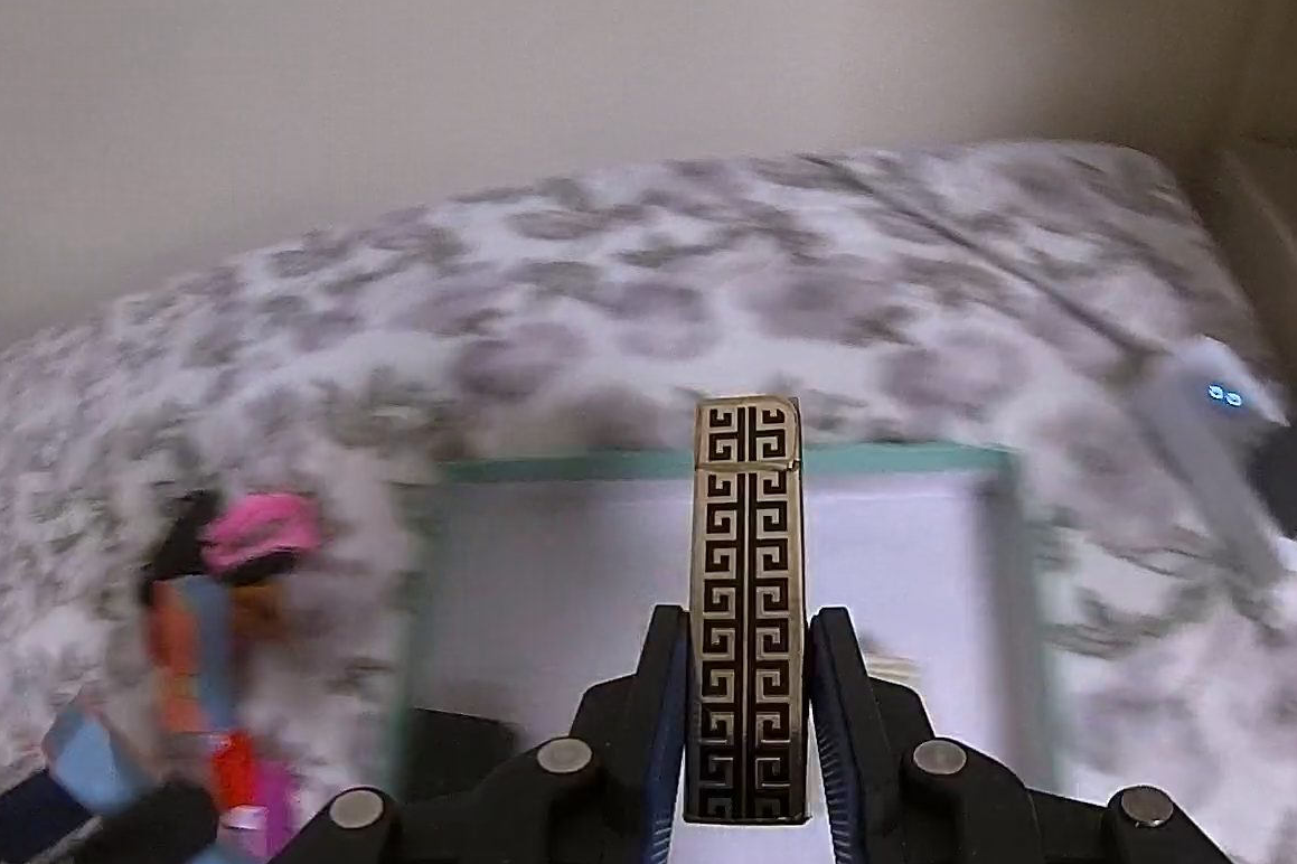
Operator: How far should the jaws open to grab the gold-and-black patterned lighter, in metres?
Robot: 0.019 m.
